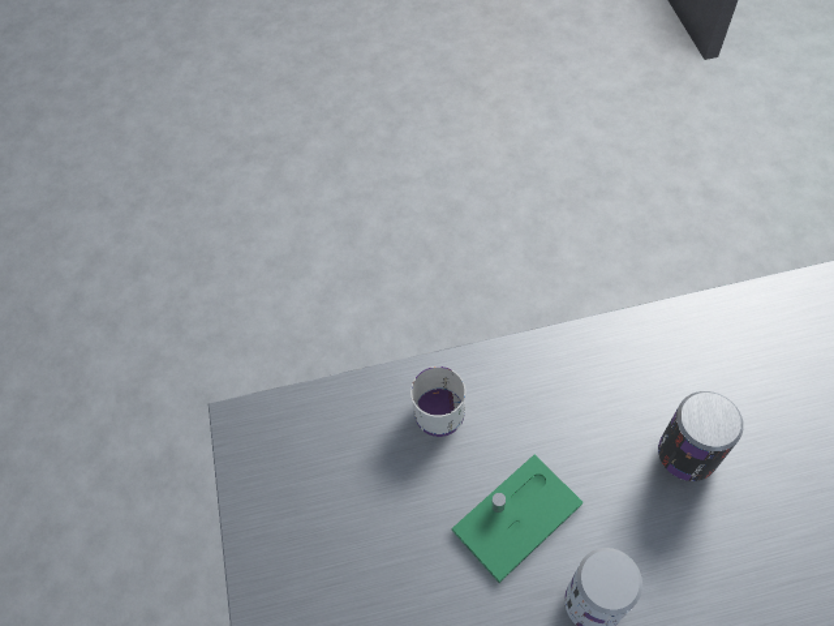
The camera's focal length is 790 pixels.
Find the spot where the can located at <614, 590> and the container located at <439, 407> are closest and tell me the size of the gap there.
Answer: 228 millimeters
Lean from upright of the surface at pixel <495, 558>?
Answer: 90 deg
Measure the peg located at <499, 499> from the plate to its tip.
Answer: 27 millimeters
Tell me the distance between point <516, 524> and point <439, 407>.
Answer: 180 millimeters
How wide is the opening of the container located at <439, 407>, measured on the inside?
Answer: 65 millimeters
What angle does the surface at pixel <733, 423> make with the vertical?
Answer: 89 deg
